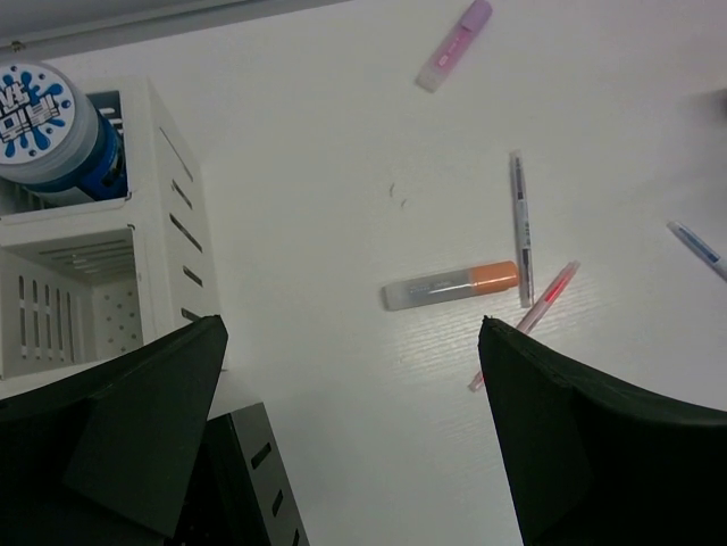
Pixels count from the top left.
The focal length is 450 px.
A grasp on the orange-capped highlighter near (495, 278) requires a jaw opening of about 2.4 centimetres.
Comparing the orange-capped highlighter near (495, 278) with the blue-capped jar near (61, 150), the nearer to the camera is the blue-capped jar.
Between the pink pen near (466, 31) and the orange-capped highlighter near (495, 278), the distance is 26.2 centimetres.
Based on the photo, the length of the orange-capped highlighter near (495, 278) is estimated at 11.9 centimetres.
